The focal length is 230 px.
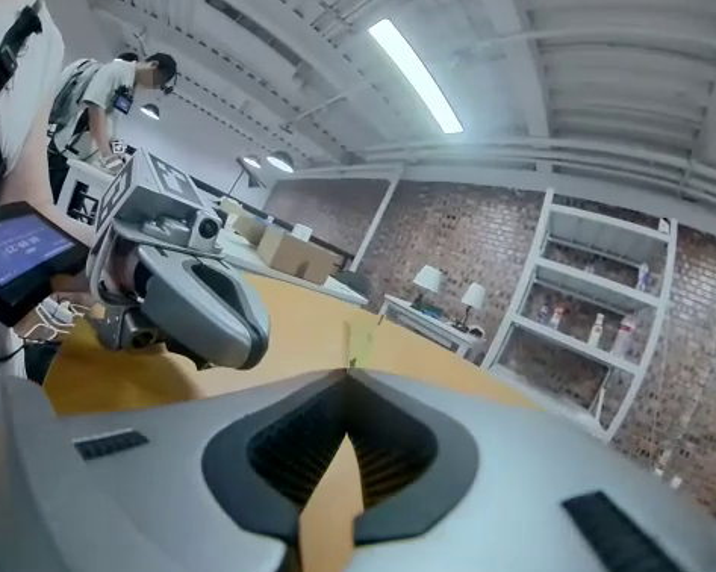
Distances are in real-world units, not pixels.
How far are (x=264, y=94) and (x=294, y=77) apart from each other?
2.802ft

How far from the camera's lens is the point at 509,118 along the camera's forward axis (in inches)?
63.09

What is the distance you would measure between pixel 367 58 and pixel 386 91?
0.535 meters

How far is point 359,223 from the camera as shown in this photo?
11.029 ft

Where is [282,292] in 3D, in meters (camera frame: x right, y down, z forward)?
(-0.172, 0.018, 0.510)

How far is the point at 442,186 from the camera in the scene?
2512 mm

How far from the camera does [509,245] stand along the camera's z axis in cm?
194.1

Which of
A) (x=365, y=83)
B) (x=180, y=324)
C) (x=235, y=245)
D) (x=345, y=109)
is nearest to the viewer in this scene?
(x=180, y=324)

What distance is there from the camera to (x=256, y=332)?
0.112m

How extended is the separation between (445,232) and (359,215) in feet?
4.754

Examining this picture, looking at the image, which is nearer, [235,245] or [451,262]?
[235,245]

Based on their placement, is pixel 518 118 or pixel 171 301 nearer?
pixel 171 301

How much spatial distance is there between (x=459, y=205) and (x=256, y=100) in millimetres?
3574

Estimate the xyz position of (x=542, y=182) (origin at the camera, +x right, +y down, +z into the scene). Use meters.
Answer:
(1.804, -0.934, 1.737)

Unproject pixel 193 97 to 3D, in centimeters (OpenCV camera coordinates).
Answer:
(-323.7, -358.3, 291.8)

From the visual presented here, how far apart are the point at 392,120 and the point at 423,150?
1.926 feet

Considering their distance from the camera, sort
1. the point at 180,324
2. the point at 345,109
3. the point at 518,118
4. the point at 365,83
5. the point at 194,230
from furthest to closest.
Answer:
the point at 345,109 → the point at 365,83 → the point at 518,118 → the point at 194,230 → the point at 180,324

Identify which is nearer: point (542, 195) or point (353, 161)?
point (542, 195)

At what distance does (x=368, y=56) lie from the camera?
1.726 metres

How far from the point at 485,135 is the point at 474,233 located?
108.8cm

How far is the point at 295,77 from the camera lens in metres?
2.361

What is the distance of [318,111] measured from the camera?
118.94 inches

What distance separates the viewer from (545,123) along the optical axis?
138.7 centimetres
